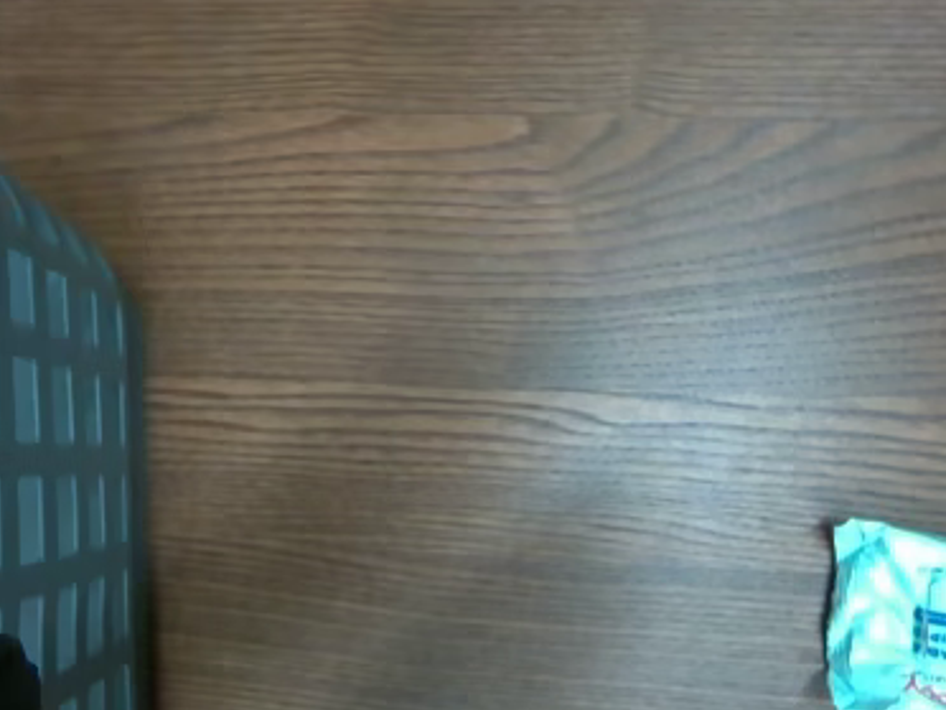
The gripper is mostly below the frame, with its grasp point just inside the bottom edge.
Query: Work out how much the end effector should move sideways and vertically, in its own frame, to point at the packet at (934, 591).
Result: Move the gripper 17.6 centimeters to the right and 13.3 centimeters down.
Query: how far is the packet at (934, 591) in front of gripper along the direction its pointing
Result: 17.6 centimeters ahead.
